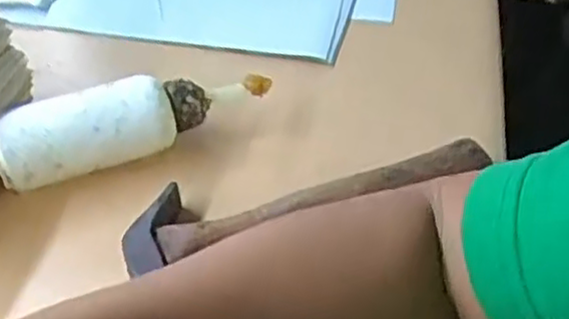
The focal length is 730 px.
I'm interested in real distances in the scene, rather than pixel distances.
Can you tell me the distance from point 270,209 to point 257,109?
0.274ft

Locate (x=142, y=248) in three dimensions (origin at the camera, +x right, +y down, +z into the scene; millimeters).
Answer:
(-70, 44, 358)

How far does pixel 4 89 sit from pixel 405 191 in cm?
24.4

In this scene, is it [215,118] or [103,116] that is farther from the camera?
[215,118]

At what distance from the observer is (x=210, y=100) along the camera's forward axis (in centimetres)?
41.9

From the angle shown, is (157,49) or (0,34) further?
(157,49)

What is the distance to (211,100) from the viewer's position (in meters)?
0.42

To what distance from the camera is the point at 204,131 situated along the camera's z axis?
43.8 cm

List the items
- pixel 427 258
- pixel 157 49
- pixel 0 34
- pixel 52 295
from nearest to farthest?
pixel 427 258 → pixel 52 295 → pixel 0 34 → pixel 157 49

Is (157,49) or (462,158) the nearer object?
(462,158)

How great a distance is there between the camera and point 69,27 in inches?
20.10

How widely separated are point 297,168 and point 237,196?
0.127ft

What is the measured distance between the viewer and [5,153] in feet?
1.23

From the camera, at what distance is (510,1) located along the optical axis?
24.71 inches

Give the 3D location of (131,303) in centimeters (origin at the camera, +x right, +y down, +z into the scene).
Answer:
(-4.5, 4.3, 21.5)

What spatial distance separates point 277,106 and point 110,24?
15.1 cm

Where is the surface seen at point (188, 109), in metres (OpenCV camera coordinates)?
(-0.054, -0.029, 0.414)

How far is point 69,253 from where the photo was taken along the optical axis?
14.76 inches

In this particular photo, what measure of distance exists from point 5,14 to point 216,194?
22.1 cm

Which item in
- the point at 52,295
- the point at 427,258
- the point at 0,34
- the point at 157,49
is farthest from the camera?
the point at 157,49

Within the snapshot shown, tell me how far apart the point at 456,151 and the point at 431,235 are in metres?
0.13

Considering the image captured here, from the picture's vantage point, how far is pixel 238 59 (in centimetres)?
49.8

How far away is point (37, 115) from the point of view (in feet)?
1.27
